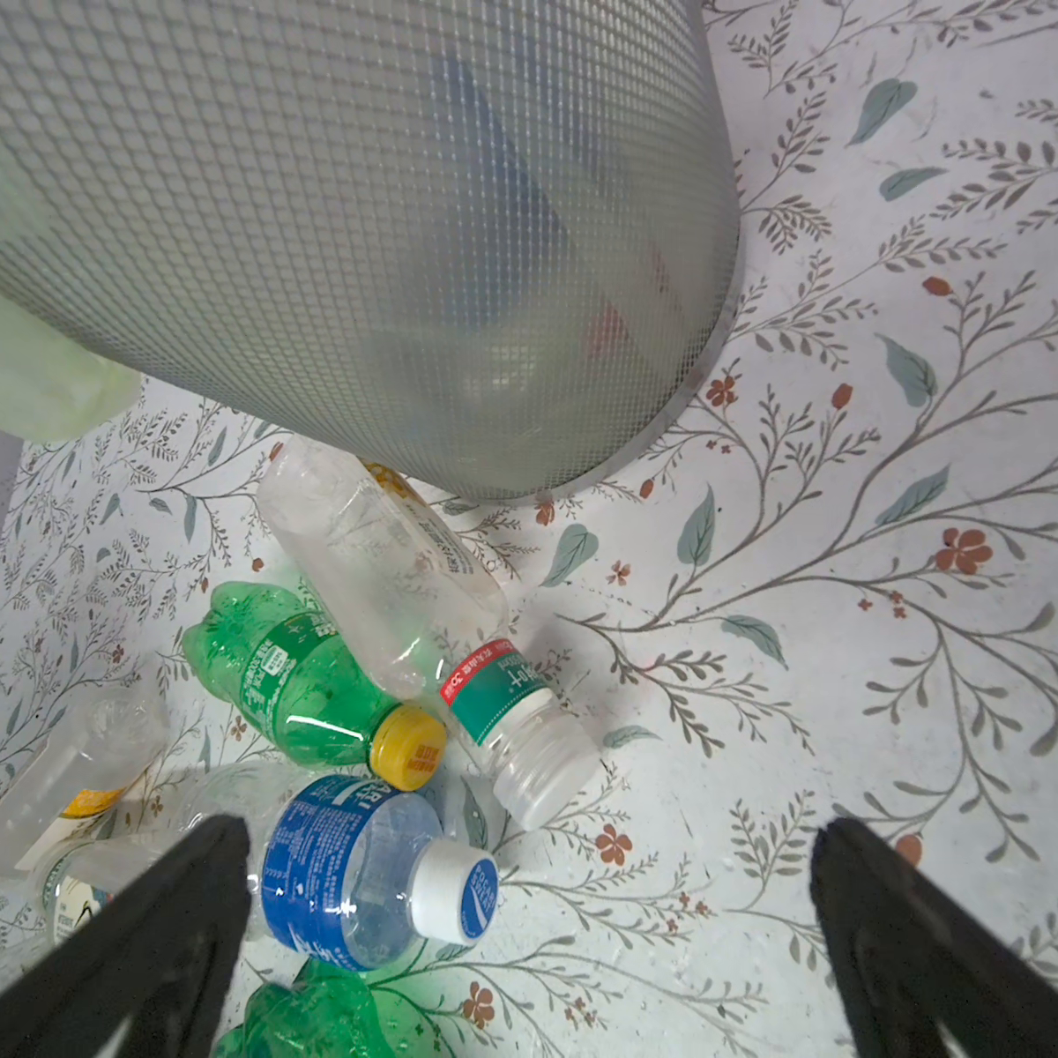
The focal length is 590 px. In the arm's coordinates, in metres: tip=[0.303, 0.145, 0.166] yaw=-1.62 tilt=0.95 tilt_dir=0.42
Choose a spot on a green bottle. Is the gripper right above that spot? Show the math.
Green bottle: pixel (291, 681)
Where the gripper would land: (753, 788)
Offset right in the image ~ -0.180 m
Offset up in the image ~ 0.041 m
Image right, in the arm's axes = (cos(yaw), sin(yaw)) = (cos(-1.62), sin(-1.62)) = (-0.049, -0.999)
Image up, in the arm's axes = (-sin(yaw), cos(yaw)) = (0.999, -0.049)
Move = offset right * image right + offset up * image up = -0.180 * (-0.049, -0.999) + 0.041 * (0.999, -0.049) = (0.050, 0.178) m
New position = tip + move = (0.303, 0.145) + (0.050, 0.178) = (0.353, 0.323) m
Length of the move = sqrt(0.050**2 + 0.178**2) = 0.185 m
Lined up (within 0.02 m)? 0.185 >= 0.02, so no
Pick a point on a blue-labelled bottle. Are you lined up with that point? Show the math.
Blue-labelled bottle: pixel (337, 880)
Where the gripper would land: (753, 788)
Offset right in the image ~ -0.141 m
Offset up in the image ~ -0.030 m
Image right, in the arm's axes = (cos(yaw), sin(yaw)) = (cos(-1.62), sin(-1.62)) = (-0.049, -0.999)
Image up, in the arm's axes = (-sin(yaw), cos(yaw)) = (0.999, -0.049)
Move = offset right * image right + offset up * image up = -0.141 * (-0.049, -0.999) + (-0.030) * (0.999, -0.049) = (-0.023, 0.142) m
New position = tip + move = (0.303, 0.145) + (-0.023, 0.142) = (0.280, 0.287) m
Length of the move = sqrt((-0.023)**2 + 0.142**2) = 0.144 m
Lined up (within 0.02 m)? 0.144 >= 0.02, so no
